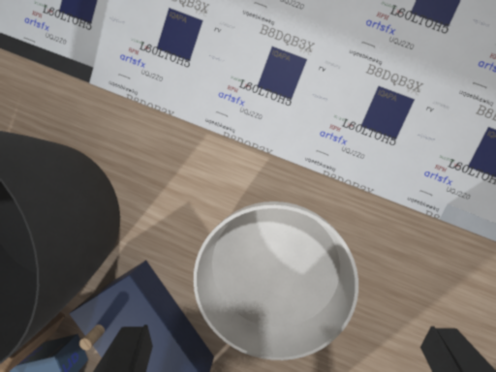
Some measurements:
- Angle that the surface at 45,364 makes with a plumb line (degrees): 89°
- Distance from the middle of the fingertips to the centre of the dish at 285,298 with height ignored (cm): 3 centimeters
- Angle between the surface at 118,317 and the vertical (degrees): 90°
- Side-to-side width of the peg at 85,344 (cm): 1 centimeter
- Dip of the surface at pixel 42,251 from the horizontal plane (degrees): 89°
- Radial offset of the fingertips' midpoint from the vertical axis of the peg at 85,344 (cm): 16 centimeters
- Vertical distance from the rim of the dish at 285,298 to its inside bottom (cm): 3 centimeters
